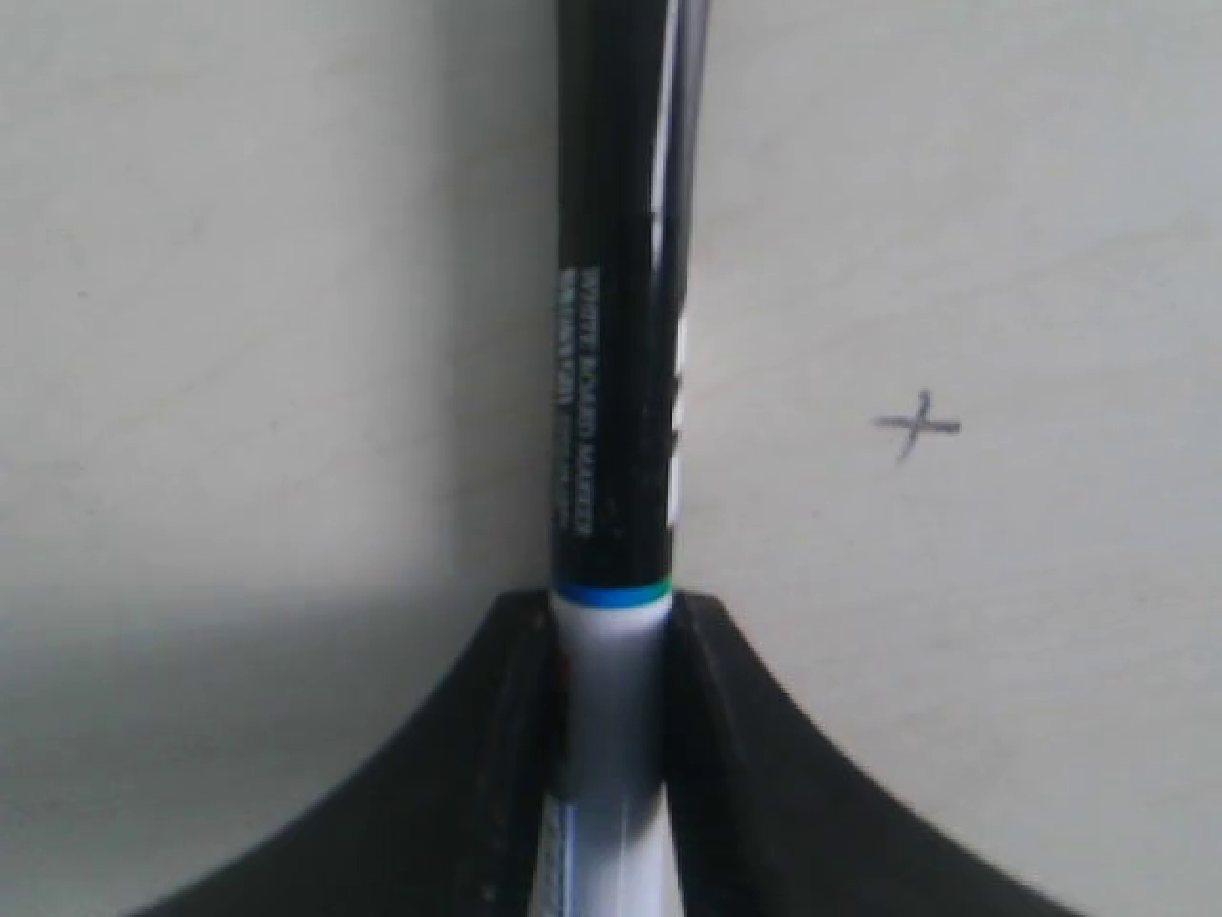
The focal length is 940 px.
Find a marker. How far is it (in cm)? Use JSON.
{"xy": [631, 52], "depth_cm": 9.1}
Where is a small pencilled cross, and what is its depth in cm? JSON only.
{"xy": [919, 425], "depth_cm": 11.3}
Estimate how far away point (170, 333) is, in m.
0.116
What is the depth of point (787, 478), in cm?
11.5
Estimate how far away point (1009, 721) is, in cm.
12.2
